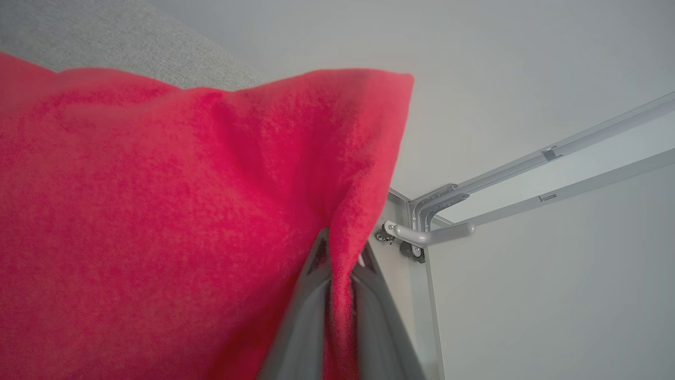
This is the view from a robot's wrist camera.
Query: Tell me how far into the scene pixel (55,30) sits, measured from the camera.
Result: Roughly 0.147 m from the viewpoint.
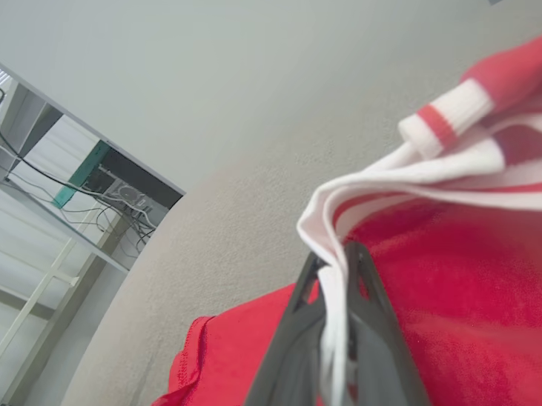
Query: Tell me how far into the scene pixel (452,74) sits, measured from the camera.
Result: Roughly 0.282 m from the viewpoint.
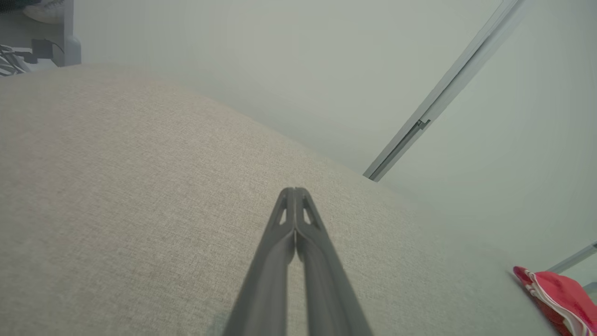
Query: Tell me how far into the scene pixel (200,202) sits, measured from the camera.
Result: Roughly 0.219 m from the viewpoint.
